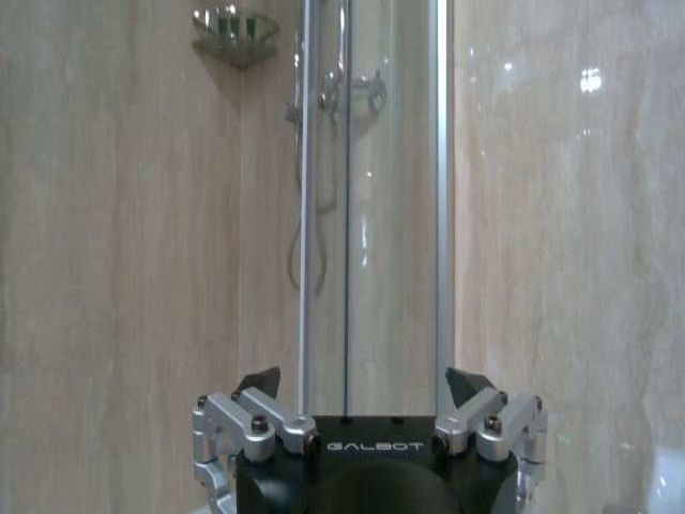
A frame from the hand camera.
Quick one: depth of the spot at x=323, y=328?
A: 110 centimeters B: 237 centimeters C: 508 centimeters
A
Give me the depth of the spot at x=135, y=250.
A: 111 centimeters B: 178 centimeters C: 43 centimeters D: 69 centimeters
A
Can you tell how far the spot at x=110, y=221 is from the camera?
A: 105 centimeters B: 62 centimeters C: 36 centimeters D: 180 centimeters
A
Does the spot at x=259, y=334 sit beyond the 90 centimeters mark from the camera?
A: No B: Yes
B
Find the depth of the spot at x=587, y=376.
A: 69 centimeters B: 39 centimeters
A
